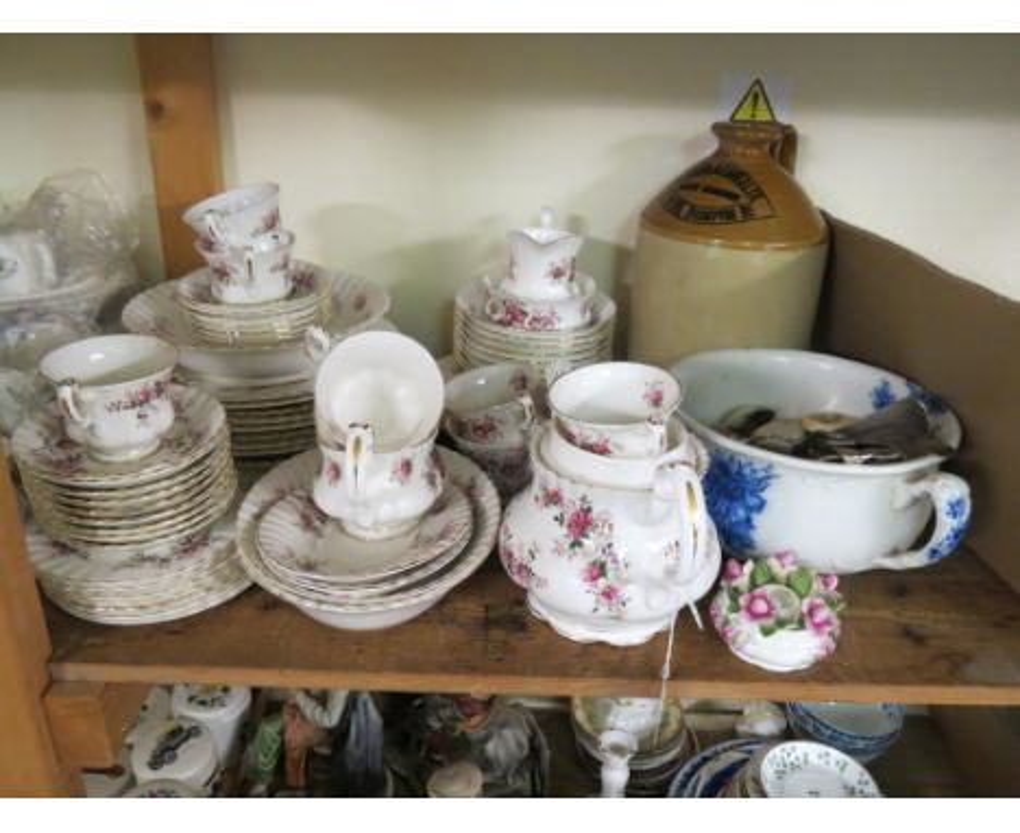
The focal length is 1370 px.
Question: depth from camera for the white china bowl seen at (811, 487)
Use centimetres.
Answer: I'd estimate 101.4 centimetres.

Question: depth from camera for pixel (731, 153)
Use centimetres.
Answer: Its depth is about 119.0 centimetres.

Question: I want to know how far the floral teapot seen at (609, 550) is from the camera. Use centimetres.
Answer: 95.7 centimetres.

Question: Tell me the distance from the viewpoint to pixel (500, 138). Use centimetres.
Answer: Maybe 131.4 centimetres.

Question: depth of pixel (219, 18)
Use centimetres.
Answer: Estimated at 87.4 centimetres.

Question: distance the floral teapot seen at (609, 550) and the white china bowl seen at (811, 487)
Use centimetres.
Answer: Estimated: 17.0 centimetres.

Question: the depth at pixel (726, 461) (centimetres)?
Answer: 103.8 centimetres, roughly.

